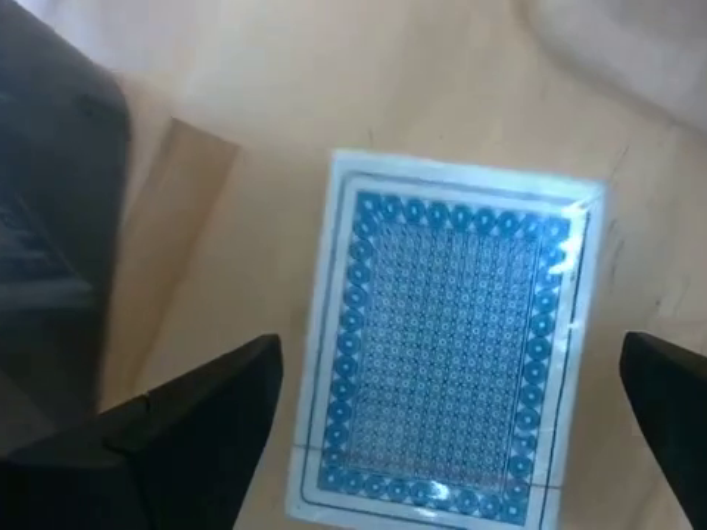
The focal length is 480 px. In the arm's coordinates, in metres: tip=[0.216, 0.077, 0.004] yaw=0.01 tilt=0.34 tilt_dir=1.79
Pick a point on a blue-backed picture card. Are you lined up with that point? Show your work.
Blue-backed picture card: pixel (452, 346)
Going straight down, the gripper lands at: (456, 349)
Offset right in the picture ≈ -0.001 m
Offset up in the picture ≈ 0.001 m
Picture right, in the arm's axes = (cos(yaw), sin(yaw)) = (cos(0.01), sin(0.01)) = (1.000, 0.010)
Picture up, in the arm's axes = (-sin(yaw), cos(yaw)) = (-0.010, 1.000)
Move = offset right × picture right + offset up × picture up = -0.001 × (1.000, 0.010) + 0.001 × (-0.010, 1.000) = (-0.001, 0.001) m
Target = tip + move = (0.216, 0.077) + (-0.001, 0.001) = (0.215, 0.078) m
Length of the move = √((-0.001)² + 0.001²) = 0.001 m
Lined up (within 0.02 m)? 0.001 < 0.02, so yes
